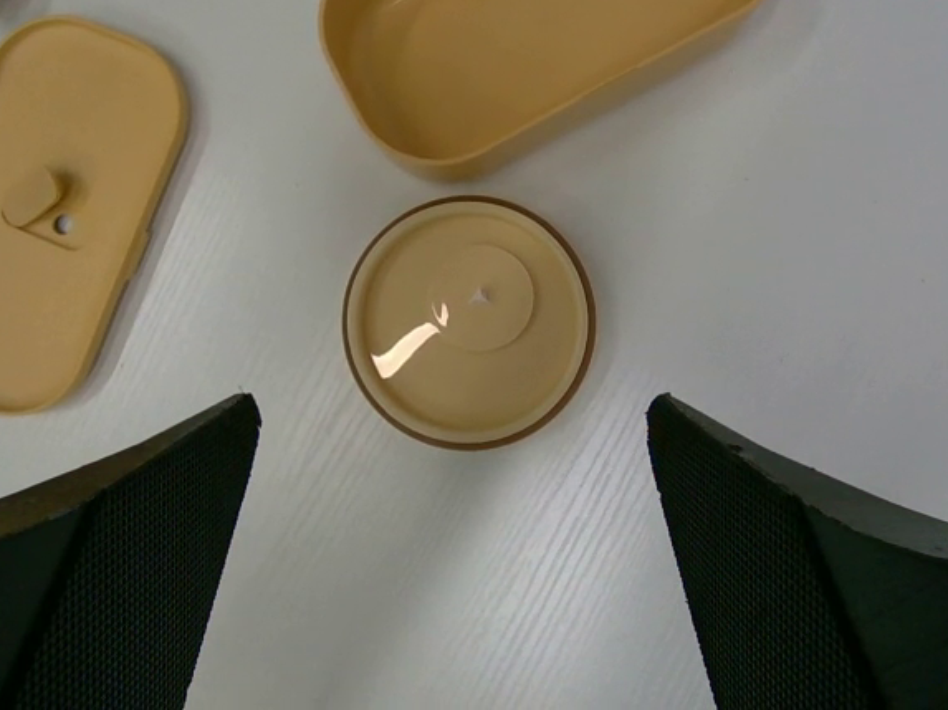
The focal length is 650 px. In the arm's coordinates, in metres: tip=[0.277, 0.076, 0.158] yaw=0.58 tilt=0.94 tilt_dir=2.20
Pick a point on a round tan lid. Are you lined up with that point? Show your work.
Round tan lid: pixel (469, 321)
Where the gripper would land if lowered straight down: (473, 386)
Gap right in the image ≈ -0.001 m
Gap up in the image ≈ 0.027 m
Image right, in the arm's axes = (cos(yaw), sin(yaw)) = (cos(0.58), sin(0.58)) = (0.836, 0.548)
Image up, in the arm's axes = (-sin(yaw), cos(yaw)) = (-0.548, 0.836)
Move = gap right × image right + gap up × image up = -0.001 × (0.836, 0.548) + 0.027 × (-0.548, 0.836) = (-0.016, 0.022) m
Target = tip + move = (0.277, 0.076) + (-0.016, 0.022) = (0.261, 0.098) m
Distance to move = √((-0.016)² + 0.022²) = 0.027 m
Lined up (within 0.02 m)? 0.027 ≥ 0.02, so no
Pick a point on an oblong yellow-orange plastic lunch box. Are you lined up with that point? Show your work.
Oblong yellow-orange plastic lunch box: pixel (564, 15)
Where the gripper would land if lowered straight down: (473, 386)
Gap right in the image ≈ 0.042 m
Gap up in the image ≈ 0.168 m
Image right, in the arm's axes = (cos(yaw), sin(yaw)) = (cos(0.58), sin(0.58)) = (0.836, 0.548)
Image up, in the arm's axes = (-sin(yaw), cos(yaw)) = (-0.548, 0.836)
Move = gap right × image right + gap up × image up = 0.042 × (0.836, 0.548) + 0.168 × (-0.548, 0.836) = (-0.057, 0.163) m
Target = tip + move = (0.277, 0.076) + (-0.057, 0.163) = (0.220, 0.239) m
Distance to move = √((-0.057)² + 0.163²) = 0.173 m
Lined up (within 0.02 m)? 0.173 ≥ 0.02, so no
